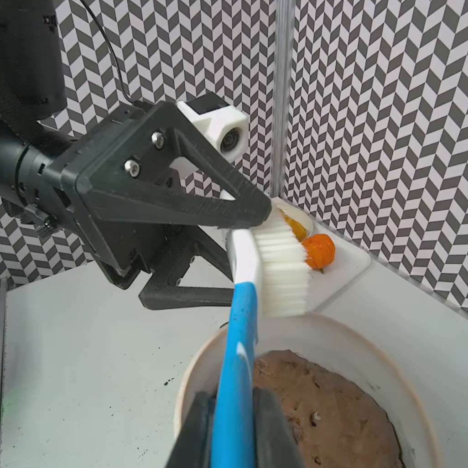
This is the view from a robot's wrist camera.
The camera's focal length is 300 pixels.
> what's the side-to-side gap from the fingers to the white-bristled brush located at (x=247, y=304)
Right: 0.8 centimeters.
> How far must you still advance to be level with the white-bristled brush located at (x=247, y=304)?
3.1 centimeters.
